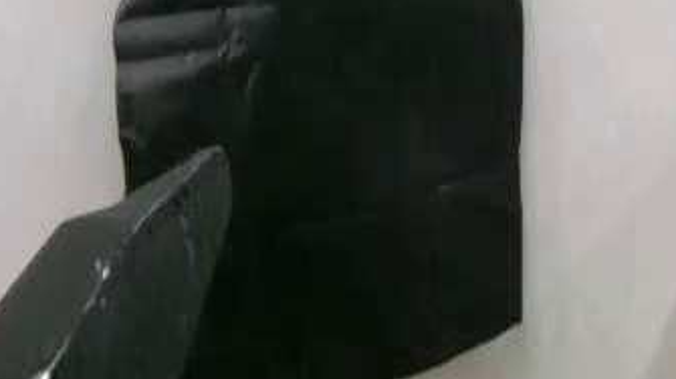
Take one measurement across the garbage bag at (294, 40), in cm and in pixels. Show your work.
Actual span ~ 28.0 cm
Edge pixels: (118, 52), (521, 26)
Span in pixels = sqrt((521 - 118)**2 + (52 - 26)**2) = 404 px
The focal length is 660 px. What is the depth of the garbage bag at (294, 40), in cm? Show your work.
Depth = focal length * actual span / span in pixels = 660 * 28.0 / 404 = 45.7 cm
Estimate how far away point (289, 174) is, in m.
0.463
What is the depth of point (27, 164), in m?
0.492
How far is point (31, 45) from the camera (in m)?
0.469
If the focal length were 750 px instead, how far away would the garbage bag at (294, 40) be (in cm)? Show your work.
Depth = focal length * actual span / span in pixels = 750 * 28.0 / 404 = 52.0 cm
